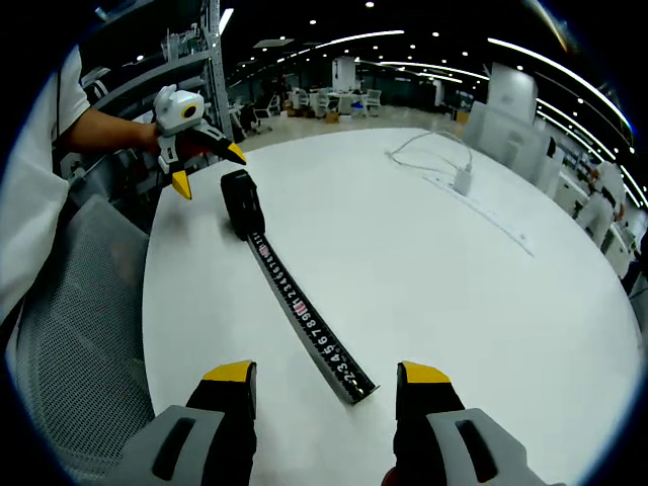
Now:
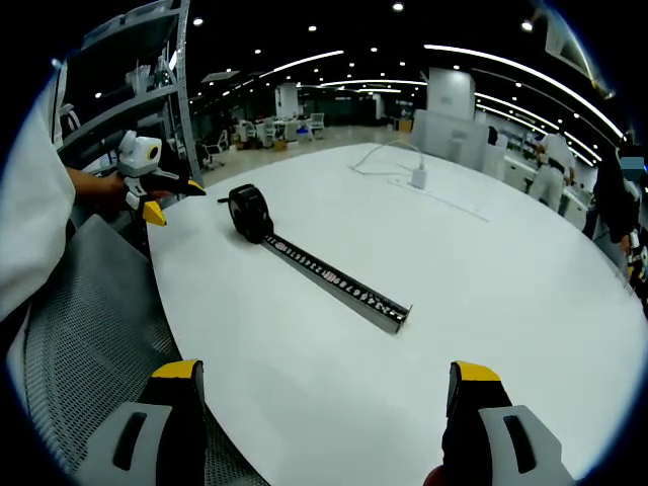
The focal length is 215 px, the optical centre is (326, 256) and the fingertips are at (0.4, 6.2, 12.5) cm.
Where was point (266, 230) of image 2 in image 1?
[256, 225]
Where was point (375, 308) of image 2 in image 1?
[336, 370]
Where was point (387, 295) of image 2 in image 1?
[356, 358]
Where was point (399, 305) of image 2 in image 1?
[366, 376]
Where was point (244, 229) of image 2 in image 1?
[233, 220]
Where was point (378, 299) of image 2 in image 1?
[344, 358]
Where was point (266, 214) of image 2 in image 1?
[257, 205]
